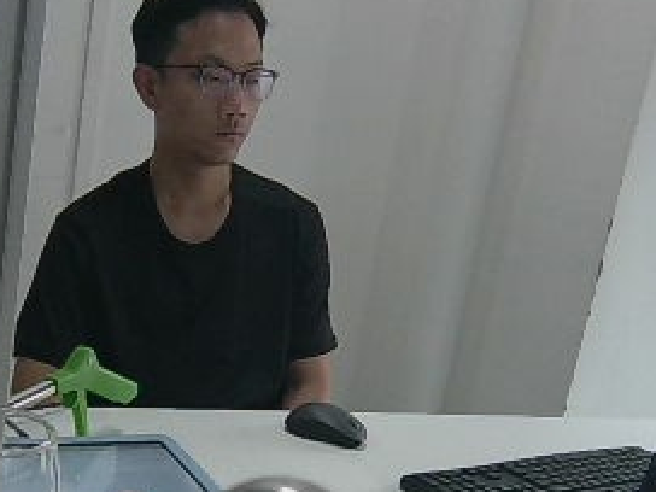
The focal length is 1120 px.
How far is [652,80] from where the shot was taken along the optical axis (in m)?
2.331

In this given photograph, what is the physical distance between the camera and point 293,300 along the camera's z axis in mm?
1741

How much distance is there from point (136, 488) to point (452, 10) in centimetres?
189.8

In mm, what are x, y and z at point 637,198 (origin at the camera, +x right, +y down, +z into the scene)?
(622, -89, 2389)

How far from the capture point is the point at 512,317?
257.4cm

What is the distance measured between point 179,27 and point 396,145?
4.438ft

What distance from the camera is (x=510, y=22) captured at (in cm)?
262.7

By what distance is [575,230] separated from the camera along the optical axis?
2.452m

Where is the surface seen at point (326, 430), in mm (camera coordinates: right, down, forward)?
(-1, 239, 1451)

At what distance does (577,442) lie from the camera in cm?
161.7

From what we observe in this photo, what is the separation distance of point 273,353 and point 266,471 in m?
0.432

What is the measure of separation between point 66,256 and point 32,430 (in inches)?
45.94

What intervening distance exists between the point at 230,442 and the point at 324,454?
0.395ft

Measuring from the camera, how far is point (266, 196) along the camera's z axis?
177.8 cm

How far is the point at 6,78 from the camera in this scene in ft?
1.910

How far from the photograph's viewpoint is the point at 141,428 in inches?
54.19

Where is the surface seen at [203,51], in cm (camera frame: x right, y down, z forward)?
(-17.5, -27.1, 160.4)
